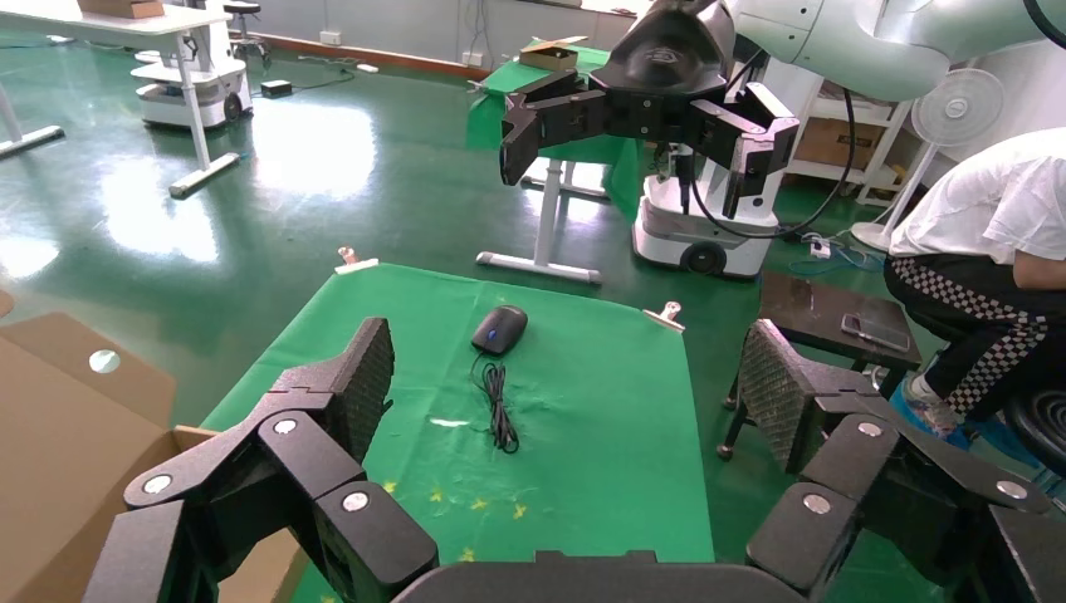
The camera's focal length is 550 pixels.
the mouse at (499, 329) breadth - 0.063 m
